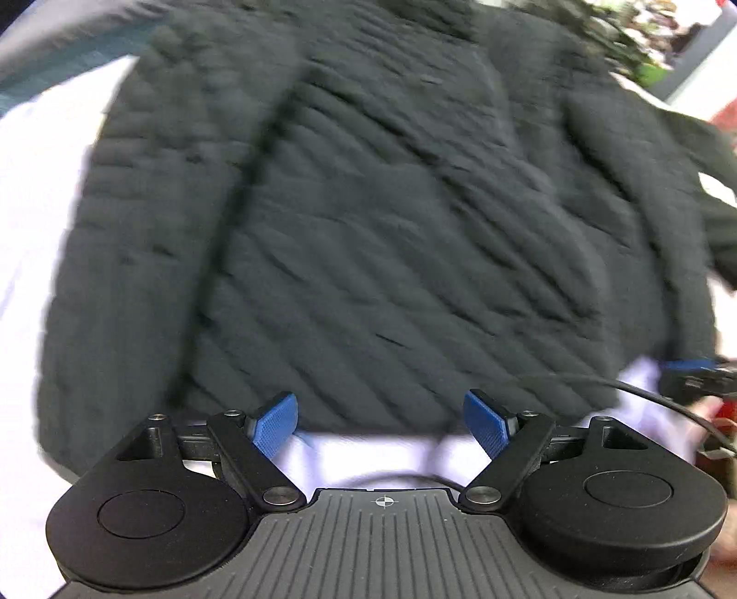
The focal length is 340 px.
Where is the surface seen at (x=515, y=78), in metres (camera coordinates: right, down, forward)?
(0.173, -0.298, 0.344)

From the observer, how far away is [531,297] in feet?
0.781

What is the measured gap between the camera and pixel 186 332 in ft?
0.547

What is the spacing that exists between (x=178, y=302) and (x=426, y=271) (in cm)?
15.6

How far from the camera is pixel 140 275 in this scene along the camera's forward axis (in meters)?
0.163

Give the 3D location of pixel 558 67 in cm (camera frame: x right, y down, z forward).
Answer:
(24.6, -33.6, 34.1)

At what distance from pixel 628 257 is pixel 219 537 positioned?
372 mm

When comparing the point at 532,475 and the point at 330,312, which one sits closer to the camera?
the point at 532,475

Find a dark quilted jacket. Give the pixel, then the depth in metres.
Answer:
(391,221), 0.235 metres

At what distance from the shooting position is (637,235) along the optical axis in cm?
29.4

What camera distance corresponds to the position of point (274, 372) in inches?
6.92

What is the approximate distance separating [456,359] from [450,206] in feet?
0.391

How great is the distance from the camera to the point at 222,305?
0.176 metres

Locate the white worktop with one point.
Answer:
[27,239]

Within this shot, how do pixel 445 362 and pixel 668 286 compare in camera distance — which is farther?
pixel 668 286

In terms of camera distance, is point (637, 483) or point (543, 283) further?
point (543, 283)

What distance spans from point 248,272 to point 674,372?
38.5cm

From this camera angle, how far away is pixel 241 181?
0.698 feet

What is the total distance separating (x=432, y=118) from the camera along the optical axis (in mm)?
284
